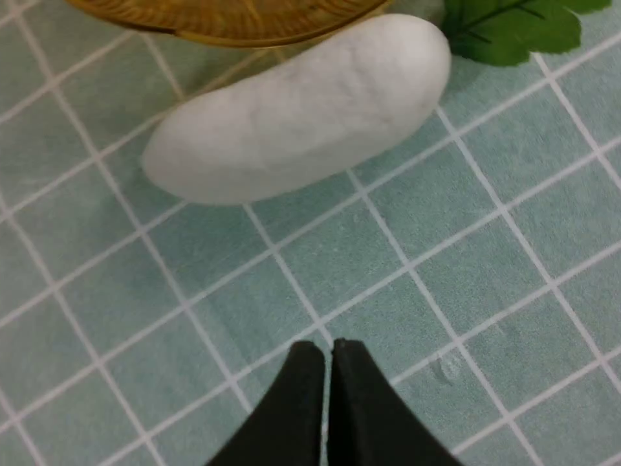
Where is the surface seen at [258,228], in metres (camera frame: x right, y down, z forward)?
(-0.024, -0.002, 0.269)

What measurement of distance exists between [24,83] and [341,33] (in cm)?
15.8

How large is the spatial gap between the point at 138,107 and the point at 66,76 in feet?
0.126

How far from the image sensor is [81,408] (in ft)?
0.888

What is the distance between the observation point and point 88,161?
10.90 inches

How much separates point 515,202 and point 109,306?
0.191 metres

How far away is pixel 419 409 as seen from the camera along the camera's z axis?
0.261 meters

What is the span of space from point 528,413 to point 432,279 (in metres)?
0.072

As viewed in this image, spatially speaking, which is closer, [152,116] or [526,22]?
[526,22]

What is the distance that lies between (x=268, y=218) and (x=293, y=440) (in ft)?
0.634

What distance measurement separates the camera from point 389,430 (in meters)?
0.081

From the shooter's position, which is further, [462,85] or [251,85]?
[462,85]

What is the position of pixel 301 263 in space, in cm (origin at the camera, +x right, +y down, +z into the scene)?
(-0.4, 1.4, 26.6)

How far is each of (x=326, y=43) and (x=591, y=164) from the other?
13.0cm

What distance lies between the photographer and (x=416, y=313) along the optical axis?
0.859ft

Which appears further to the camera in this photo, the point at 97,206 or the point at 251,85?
the point at 97,206

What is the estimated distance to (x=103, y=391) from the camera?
0.887 feet

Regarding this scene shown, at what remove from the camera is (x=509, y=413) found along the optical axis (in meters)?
0.258

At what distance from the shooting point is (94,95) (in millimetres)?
279

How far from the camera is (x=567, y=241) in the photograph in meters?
0.259

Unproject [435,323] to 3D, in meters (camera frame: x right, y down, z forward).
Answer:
(0.056, 0.041, 0.261)
